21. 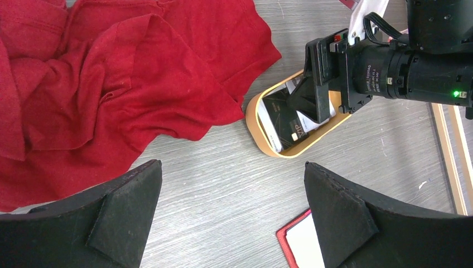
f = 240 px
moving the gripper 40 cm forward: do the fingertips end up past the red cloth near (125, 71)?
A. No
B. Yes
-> B
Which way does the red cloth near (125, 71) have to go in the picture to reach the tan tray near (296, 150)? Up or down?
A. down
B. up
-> A
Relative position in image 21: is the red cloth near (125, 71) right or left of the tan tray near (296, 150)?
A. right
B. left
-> B
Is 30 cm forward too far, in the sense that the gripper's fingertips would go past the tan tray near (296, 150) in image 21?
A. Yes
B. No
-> A
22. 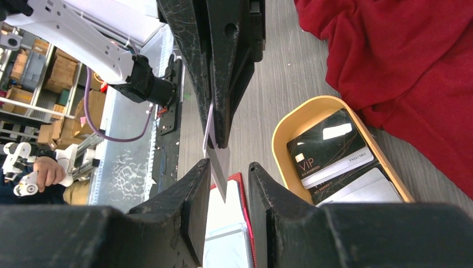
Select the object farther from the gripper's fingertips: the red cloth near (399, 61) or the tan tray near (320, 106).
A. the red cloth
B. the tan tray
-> A
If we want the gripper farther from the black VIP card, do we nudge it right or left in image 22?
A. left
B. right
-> A
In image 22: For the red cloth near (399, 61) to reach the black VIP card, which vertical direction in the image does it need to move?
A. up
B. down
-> B
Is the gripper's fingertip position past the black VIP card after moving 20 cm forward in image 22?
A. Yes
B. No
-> A
